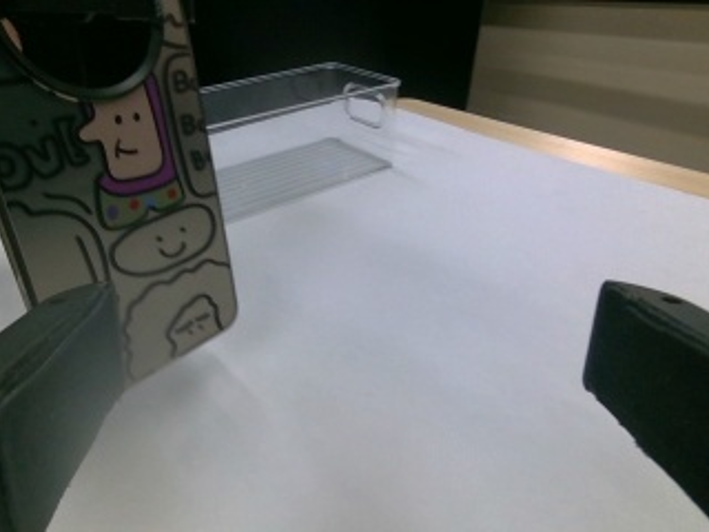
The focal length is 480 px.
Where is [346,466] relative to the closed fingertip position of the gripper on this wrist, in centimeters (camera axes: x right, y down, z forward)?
(-0.1, 6.9, 7.3)

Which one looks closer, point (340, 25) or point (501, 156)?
point (501, 156)

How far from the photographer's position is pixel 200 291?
19.3cm

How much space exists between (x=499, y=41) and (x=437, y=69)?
37.1 centimetres

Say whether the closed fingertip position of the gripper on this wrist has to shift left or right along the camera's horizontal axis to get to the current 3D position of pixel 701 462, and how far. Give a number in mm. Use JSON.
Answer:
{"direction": "right", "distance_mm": 53}

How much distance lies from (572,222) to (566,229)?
0.039 ft

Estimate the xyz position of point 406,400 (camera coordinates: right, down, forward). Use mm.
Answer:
(22, 59, 213)

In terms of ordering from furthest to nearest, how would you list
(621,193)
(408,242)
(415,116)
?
(415,116) → (621,193) → (408,242)

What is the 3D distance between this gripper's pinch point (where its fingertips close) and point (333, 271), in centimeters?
18.3

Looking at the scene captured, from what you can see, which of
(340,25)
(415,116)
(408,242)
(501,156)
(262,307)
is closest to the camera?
(262,307)

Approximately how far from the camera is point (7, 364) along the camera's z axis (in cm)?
5.7

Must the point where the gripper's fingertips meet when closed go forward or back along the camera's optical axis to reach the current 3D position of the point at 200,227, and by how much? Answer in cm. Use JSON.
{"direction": "forward", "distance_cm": 7.5}

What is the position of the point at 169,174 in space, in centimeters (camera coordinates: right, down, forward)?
(-6.9, -3.4, 17.3)

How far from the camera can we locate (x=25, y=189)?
0.14 meters

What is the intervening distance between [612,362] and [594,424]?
13.1cm

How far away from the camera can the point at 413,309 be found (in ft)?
0.87

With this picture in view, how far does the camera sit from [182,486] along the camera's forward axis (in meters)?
0.18

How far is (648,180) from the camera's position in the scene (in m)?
0.43

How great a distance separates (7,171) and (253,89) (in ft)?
1.00

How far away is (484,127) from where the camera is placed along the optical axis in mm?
549

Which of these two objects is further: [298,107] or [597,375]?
[298,107]

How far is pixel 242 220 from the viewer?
351mm

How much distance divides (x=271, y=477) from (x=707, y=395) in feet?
0.49

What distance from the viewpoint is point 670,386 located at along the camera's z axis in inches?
3.16

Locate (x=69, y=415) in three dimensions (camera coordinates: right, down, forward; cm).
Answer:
(-4.3, 2.2, 6.8)

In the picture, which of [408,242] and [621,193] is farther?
[621,193]

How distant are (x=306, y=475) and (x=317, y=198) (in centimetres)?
23.8
